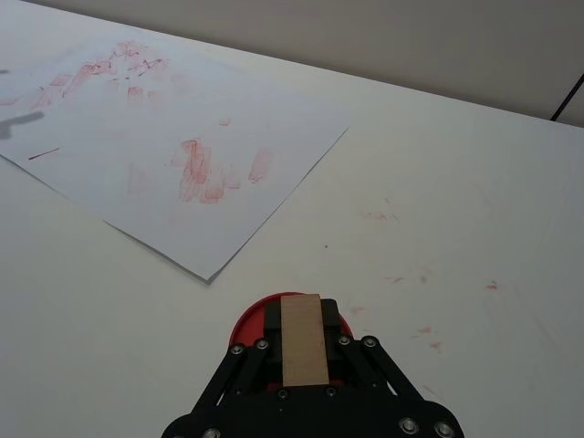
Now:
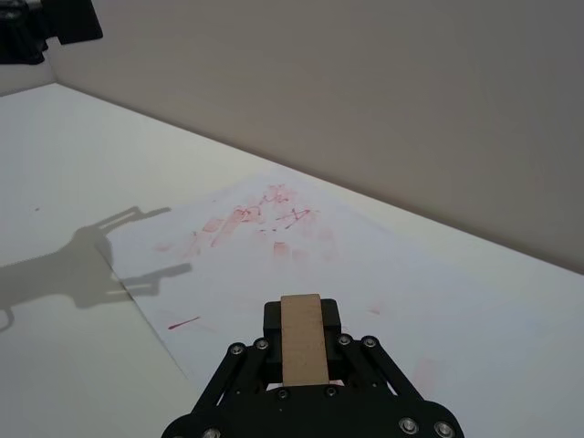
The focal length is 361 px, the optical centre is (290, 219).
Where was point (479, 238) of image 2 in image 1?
[314, 68]
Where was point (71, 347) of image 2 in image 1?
out of view
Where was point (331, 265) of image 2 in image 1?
[185, 98]
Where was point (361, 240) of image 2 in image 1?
[212, 78]
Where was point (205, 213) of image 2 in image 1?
[51, 70]
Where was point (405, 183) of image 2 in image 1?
[247, 25]
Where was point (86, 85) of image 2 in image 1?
out of view
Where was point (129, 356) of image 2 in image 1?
out of view
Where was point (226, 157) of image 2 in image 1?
[66, 21]
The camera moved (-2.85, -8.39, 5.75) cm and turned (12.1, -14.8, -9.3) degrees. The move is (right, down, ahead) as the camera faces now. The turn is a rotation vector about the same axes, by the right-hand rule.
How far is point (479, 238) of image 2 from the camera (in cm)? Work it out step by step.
Match in image 1: (314, 68)
Lens distortion: small
With the camera's turn undone = (314, 68) rotated by (-12.1, 14.8, 9.3) degrees = (425, 159)
Parallax in y = 159 − 238 = -79 px
Pixels from centre = 159 − 219 = -60 px
Depth = (focal length × move down − pixels from centre × move ahead) / parallax = (361 × (-8.39) − (-60) × 5.75) / (-79) = (-3028.79 − (-345)) / (-79) = -2683.79 / (-79) = 34.0 cm
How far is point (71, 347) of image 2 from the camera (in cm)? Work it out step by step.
Match in image 1: out of view, so can't triangulate
Depth ≈ 23.7 cm
